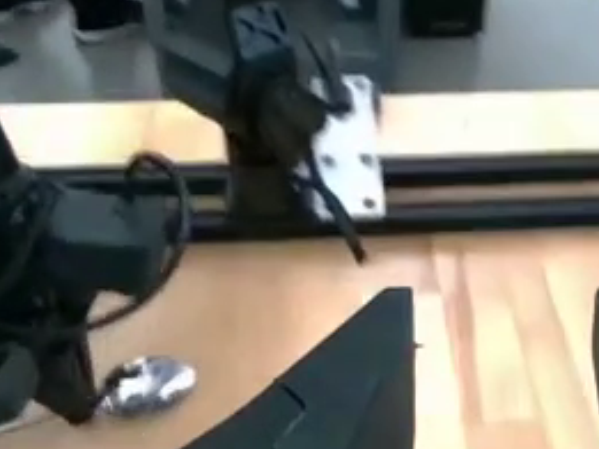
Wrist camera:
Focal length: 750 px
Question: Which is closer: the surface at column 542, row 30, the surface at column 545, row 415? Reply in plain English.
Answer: the surface at column 545, row 415

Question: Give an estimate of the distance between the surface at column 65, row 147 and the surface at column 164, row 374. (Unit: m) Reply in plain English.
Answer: About 0.268 meters apart.

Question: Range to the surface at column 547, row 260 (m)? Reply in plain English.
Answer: About 0.536 meters from the camera.

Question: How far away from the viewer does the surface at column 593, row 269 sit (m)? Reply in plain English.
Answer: It's roughly 0.526 meters from the lens.

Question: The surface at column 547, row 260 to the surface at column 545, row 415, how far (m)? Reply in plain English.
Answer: It comes to 0.135 meters.

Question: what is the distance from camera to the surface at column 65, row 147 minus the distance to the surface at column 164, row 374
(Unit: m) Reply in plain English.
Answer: My estimate is 0.184 meters.

